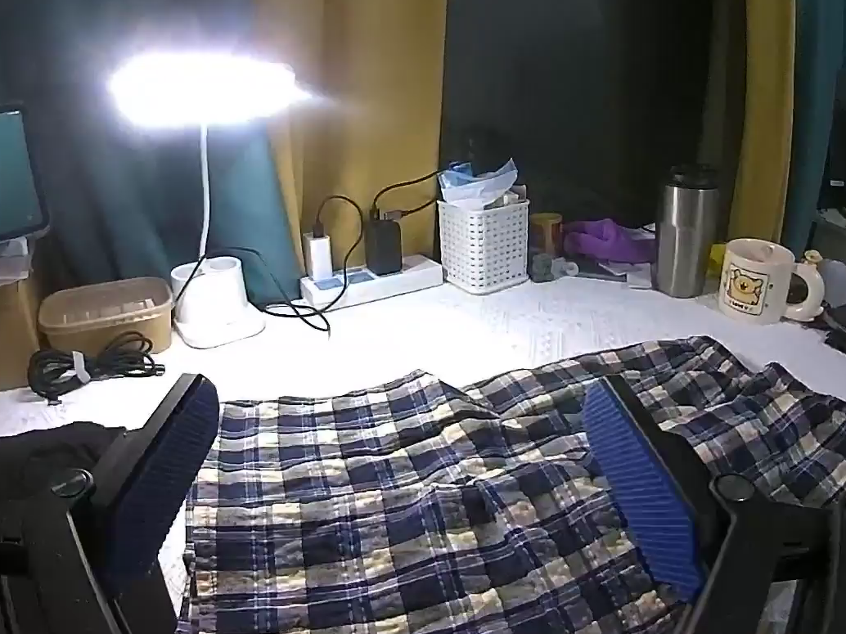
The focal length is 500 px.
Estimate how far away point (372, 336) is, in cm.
55.5
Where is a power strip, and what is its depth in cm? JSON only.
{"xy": [422, 273], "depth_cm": 67.5}
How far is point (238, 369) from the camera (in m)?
0.482
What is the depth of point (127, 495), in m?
0.066
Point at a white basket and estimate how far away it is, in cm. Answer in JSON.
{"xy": [486, 244], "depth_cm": 63.1}
